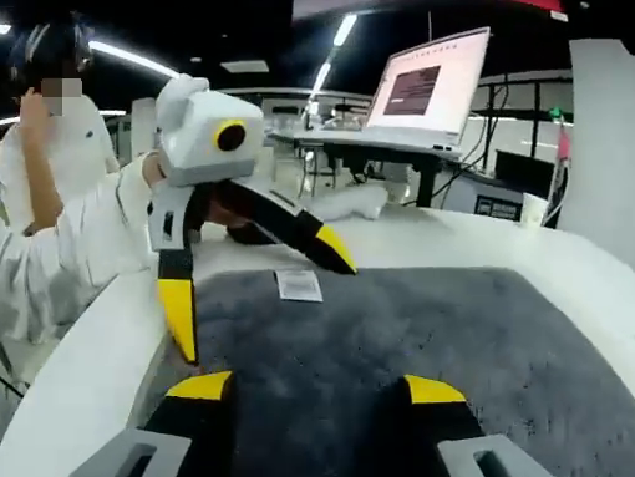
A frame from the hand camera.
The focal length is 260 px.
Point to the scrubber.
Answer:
I don't see a scrubber.
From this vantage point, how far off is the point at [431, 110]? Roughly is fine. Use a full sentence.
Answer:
The point at [431, 110] sits 40cm from the camera.
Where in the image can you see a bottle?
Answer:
I can't spot any bottle.
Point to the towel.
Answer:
[431, 334]
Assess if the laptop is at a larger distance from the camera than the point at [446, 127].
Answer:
Yep
